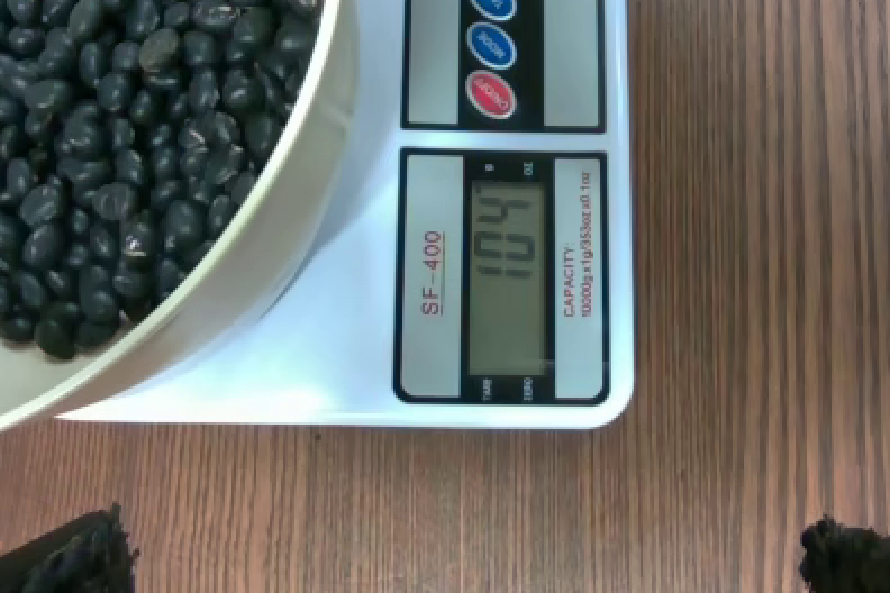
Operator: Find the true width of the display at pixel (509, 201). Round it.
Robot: 2 centimetres
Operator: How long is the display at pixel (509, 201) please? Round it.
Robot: 5 centimetres
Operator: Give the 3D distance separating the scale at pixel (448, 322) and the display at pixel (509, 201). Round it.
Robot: 4 centimetres
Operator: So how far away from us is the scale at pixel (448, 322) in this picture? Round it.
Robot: 19 centimetres
